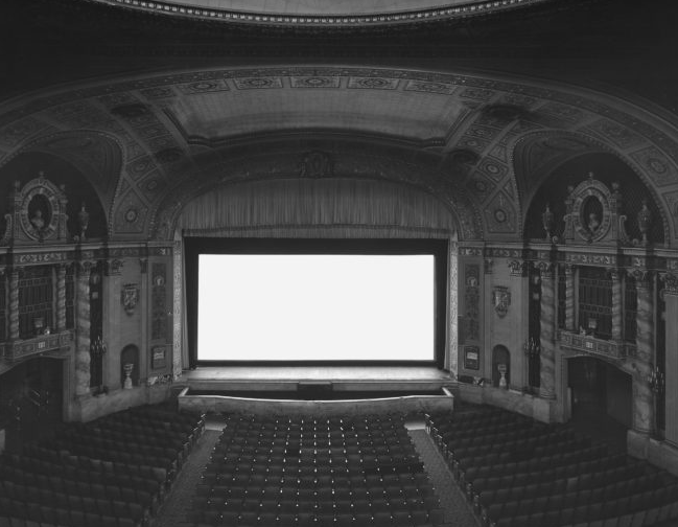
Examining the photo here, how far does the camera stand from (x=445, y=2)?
413 inches

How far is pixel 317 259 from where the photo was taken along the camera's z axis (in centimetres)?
2065

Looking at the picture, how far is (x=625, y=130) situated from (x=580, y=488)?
27.5ft

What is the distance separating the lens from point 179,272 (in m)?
19.9

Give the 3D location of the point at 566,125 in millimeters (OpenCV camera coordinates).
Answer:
(5966, -3612, 13859)

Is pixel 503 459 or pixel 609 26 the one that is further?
pixel 503 459

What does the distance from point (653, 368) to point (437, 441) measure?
6.37m

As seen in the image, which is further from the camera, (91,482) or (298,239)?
(298,239)

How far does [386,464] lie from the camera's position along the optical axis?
42.5 ft

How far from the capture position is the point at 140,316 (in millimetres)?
18856

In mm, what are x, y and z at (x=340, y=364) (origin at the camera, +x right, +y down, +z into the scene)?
(22, 4083, 20974)

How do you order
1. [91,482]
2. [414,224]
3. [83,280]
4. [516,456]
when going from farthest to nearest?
[414,224]
[83,280]
[516,456]
[91,482]

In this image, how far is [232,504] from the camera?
10.6 meters

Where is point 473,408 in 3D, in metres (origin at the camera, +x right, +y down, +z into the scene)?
(4.87, 5.25, 19.01)

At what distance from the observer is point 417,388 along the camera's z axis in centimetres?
1964

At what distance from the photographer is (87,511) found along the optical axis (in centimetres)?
1034

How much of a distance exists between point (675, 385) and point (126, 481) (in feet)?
46.3

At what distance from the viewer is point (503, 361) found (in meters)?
19.1

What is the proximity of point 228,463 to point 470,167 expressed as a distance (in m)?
12.2

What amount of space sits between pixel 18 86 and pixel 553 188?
51.1ft

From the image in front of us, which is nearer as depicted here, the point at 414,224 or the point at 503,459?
the point at 503,459

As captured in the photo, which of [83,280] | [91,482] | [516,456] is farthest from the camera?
[83,280]

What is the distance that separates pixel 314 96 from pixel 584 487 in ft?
38.9
